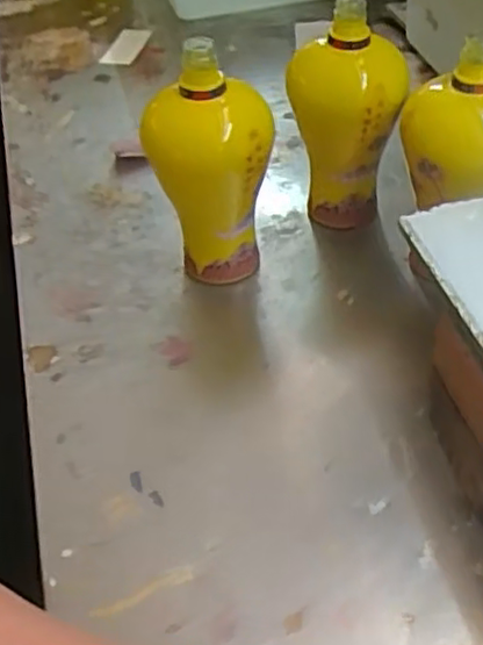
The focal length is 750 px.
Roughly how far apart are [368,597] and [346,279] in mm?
310

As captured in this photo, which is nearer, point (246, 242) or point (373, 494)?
point (373, 494)

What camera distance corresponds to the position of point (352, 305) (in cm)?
67.0

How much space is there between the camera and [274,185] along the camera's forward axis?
798 mm

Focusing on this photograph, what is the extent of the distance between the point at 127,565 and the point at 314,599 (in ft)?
0.407

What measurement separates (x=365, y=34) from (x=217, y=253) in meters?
0.221

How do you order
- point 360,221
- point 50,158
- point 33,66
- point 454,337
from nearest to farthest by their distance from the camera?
point 454,337
point 360,221
point 50,158
point 33,66

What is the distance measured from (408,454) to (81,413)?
25.3 centimetres

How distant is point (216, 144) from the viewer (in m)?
0.583

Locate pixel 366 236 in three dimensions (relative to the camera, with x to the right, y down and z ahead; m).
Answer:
(0.122, -0.084, 0.727)

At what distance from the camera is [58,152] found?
85.3cm

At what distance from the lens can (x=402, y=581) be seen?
0.478 m

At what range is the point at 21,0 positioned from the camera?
1064mm

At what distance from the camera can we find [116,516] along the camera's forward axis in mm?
525

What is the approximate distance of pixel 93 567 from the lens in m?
0.495

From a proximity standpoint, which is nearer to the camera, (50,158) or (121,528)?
(121,528)

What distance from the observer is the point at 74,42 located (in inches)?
39.58

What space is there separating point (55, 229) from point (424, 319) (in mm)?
366

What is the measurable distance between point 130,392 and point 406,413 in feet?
0.720

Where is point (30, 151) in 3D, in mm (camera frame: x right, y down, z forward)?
(-232, -188, 850)

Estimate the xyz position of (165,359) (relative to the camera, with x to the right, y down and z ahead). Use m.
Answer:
(-0.062, 0.031, 0.624)

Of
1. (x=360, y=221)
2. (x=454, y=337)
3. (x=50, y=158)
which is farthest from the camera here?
(x=50, y=158)

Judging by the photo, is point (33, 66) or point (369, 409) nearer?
point (369, 409)
